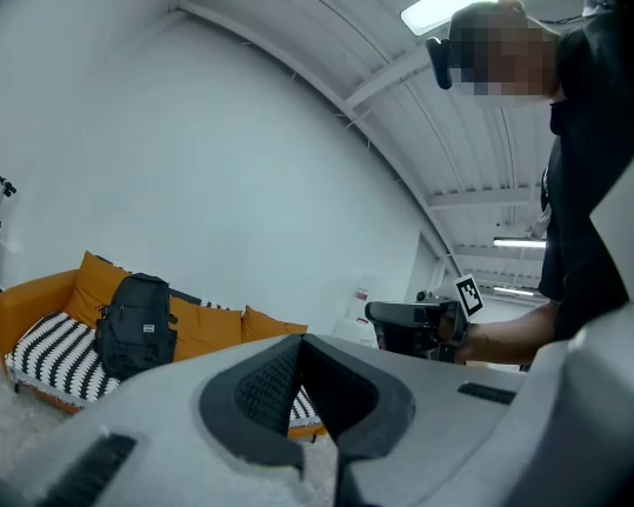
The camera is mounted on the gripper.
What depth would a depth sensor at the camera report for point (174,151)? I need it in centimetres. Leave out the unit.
83.1
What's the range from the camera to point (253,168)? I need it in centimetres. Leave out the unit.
116.8
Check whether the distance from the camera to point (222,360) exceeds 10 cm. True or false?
False.
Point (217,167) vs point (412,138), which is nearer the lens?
point (217,167)
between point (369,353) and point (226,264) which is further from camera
point (226,264)
